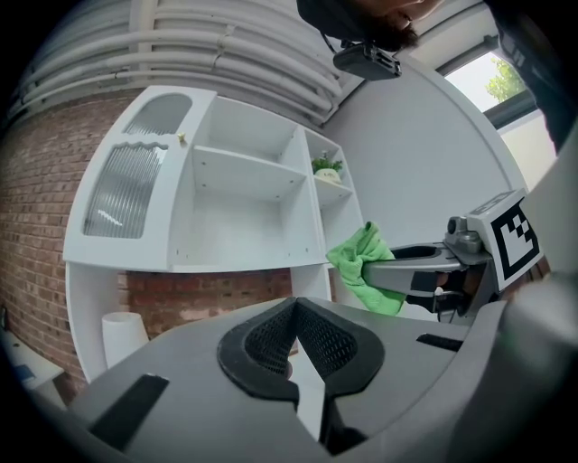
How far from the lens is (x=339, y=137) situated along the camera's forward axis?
105.2cm

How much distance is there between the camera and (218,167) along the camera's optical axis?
1.258ft

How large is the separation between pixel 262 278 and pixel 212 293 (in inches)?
8.84

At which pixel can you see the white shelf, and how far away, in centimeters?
(241, 174), 43.8 centimeters

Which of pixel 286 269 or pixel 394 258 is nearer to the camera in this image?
pixel 394 258

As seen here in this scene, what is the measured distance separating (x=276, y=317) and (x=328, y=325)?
3.3 cm

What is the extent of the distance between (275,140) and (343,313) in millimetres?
767

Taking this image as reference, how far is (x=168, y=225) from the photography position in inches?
8.65

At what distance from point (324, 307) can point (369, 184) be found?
0.980 metres

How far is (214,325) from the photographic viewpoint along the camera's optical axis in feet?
0.212

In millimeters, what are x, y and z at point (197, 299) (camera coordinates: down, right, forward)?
(273, -373, 446)

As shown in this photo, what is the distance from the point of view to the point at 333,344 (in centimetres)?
6.4

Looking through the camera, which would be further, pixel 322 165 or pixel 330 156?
pixel 330 156

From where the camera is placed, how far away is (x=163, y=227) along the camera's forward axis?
0.214 m

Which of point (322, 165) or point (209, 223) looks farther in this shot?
point (322, 165)

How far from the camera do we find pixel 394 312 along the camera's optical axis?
11.6 centimetres

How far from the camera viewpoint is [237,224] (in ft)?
1.797

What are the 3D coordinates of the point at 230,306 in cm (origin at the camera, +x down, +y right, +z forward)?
(31.5, -25.4, 50.4)
